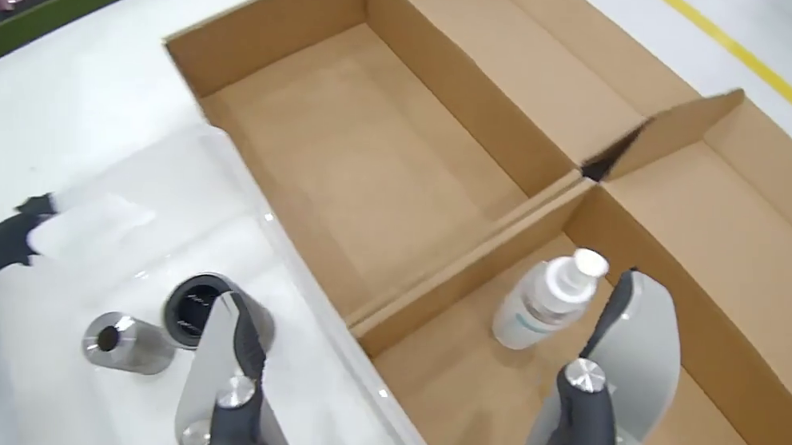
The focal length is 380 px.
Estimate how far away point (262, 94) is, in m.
0.384
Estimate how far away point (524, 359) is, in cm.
30.0
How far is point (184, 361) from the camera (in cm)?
29.5
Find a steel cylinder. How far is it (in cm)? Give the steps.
Pixel: (123, 343)
Opposite edges: (120, 370), (138, 319)
Size in pixels = √((138 - 120)² + (370 - 319)²) = 54 px
Actual size ≈ 3.8 cm
Distance from the camera = focal length · actual size / size in pixels = 380 · 3.8 / 54 = 26.7 cm
